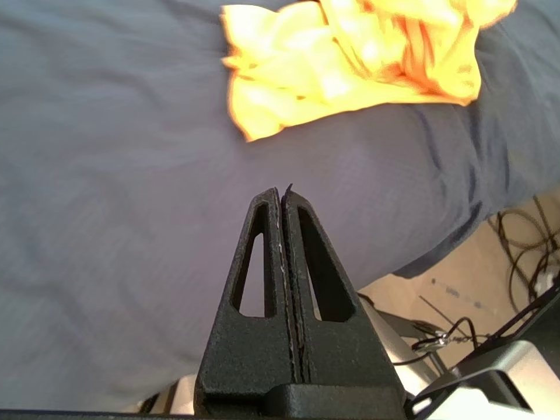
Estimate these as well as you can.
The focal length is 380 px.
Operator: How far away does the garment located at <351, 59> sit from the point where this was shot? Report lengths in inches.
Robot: roughly 15.2 inches
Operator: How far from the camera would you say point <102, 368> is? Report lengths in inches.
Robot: roughly 11.0 inches
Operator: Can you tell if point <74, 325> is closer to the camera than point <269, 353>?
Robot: no
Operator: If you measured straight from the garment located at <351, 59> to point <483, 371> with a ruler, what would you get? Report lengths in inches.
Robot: roughly 14.0 inches
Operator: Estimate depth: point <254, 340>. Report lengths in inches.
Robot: roughly 3.1 inches
